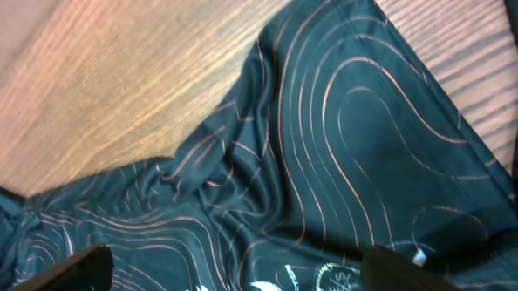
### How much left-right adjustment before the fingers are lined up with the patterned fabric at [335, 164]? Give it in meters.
right: 0.070 m

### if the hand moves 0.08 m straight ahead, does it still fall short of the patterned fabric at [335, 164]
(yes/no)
yes

